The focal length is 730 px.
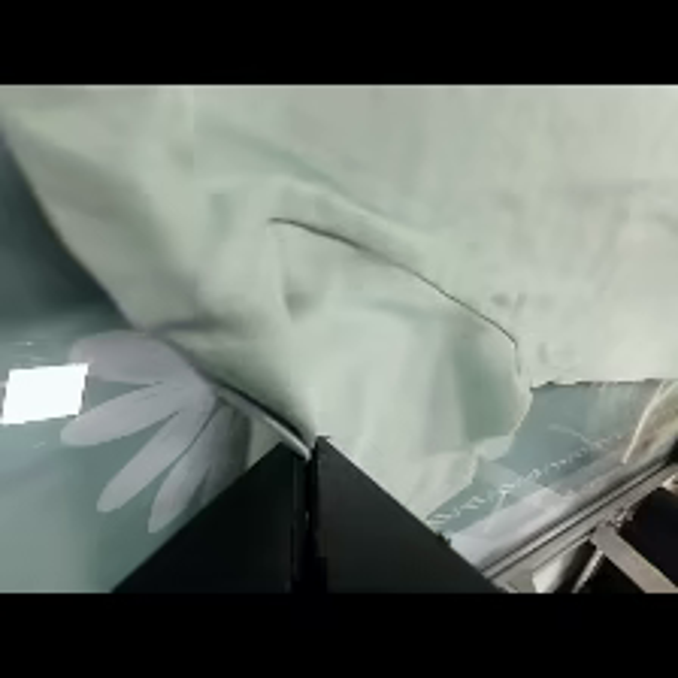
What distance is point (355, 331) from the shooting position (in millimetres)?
240

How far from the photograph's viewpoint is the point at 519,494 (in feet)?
1.467

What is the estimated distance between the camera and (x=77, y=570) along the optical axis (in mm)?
201

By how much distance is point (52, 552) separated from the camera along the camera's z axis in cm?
19.3

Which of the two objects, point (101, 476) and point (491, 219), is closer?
point (101, 476)

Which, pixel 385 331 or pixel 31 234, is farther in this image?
pixel 385 331

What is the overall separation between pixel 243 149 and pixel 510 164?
117 millimetres

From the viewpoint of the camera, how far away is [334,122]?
0.617 feet

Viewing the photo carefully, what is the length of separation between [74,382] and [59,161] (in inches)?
2.15

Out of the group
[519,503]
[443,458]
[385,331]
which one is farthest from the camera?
[519,503]

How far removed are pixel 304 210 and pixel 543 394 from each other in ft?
0.772

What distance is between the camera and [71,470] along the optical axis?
0.603 feet

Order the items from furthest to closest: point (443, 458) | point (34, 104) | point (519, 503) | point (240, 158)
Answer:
point (519, 503) → point (443, 458) → point (240, 158) → point (34, 104)

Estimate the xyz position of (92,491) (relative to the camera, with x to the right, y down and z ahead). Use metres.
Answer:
(-0.059, 0.037, 0.192)

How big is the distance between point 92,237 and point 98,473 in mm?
68

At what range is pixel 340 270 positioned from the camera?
221 mm

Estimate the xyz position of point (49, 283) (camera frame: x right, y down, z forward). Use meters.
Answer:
(-0.057, -0.014, 0.155)

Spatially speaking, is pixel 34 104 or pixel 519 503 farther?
pixel 519 503

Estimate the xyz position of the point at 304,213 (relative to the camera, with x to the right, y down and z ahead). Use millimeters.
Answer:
(-3, -37, 196)

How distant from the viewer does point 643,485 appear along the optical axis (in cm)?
65.6

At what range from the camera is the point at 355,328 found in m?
0.239

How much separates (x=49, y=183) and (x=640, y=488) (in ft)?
2.073

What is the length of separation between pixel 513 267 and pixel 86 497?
0.185 meters
